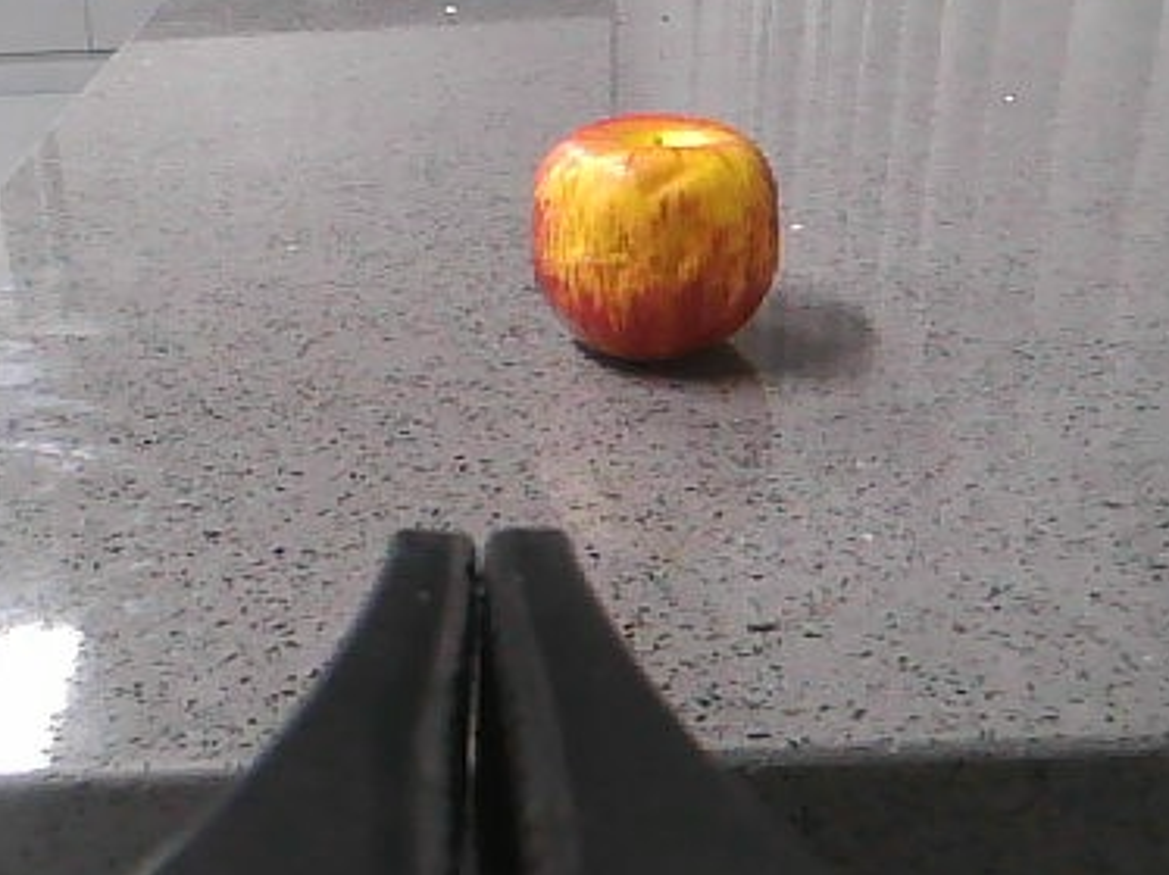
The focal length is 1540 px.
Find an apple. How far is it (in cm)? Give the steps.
Location: (657, 232)
Edge pixels: (532, 239), (779, 239)
Size in pixels = 779 - 532 = 247 px
Actual size ≈ 7.0 cm
Distance from the camera = focal length · actual size / size in pixels = 1540 · 7.0 / 247 = 43.6 cm
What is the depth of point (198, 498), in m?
0.387
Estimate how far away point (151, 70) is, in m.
0.817
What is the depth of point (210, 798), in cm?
29.3
